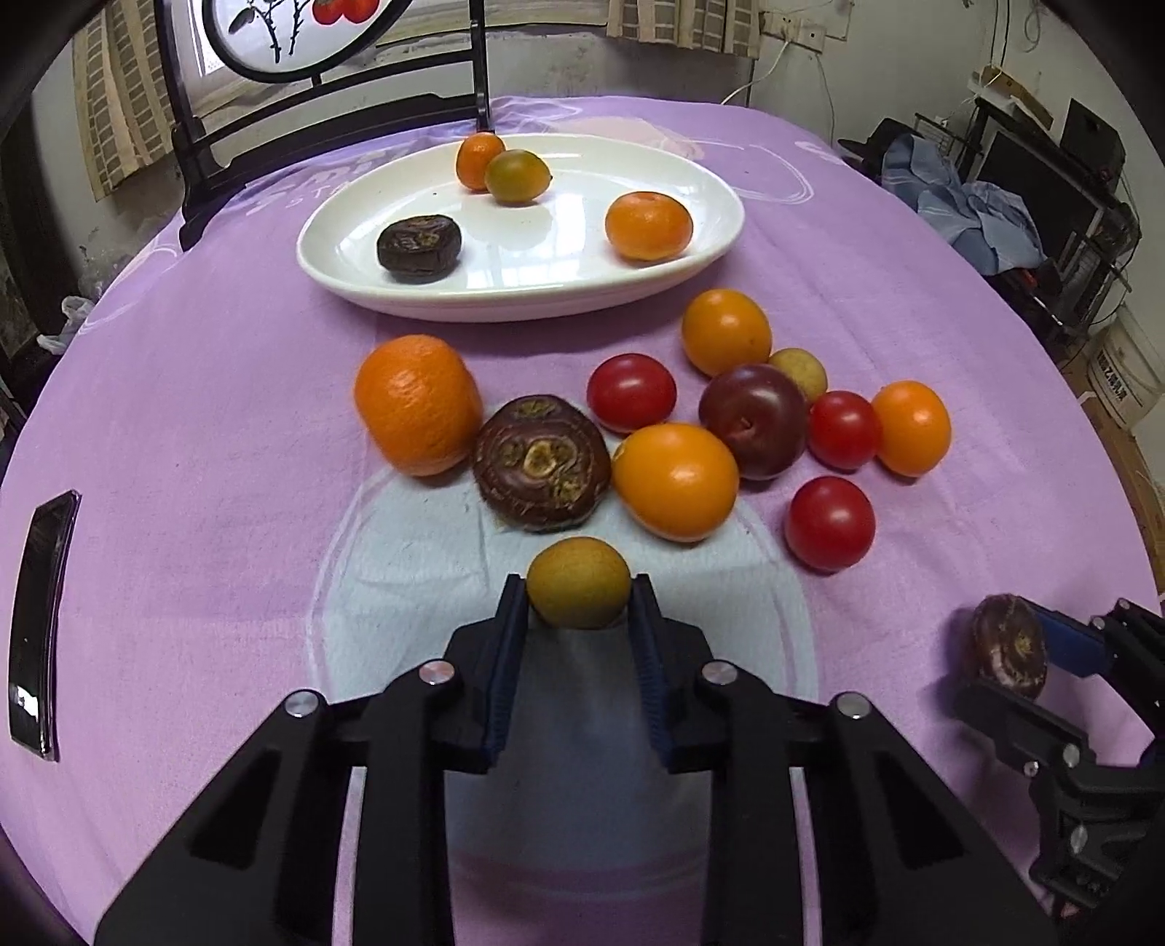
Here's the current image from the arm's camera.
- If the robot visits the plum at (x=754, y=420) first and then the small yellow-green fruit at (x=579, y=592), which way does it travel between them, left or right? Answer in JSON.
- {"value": "left"}
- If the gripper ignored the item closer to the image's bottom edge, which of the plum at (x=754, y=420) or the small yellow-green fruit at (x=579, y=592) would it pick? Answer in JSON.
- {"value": "the plum"}
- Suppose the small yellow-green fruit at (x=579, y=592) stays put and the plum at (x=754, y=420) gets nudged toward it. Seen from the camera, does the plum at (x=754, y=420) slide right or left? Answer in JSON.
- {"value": "left"}
